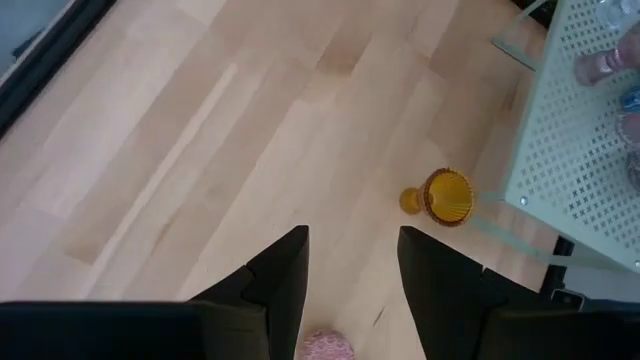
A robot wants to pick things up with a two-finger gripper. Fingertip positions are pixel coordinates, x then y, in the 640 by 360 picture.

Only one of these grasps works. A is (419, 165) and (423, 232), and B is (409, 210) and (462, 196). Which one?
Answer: A

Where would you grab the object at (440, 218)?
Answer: [[430, 163], [440, 234]]

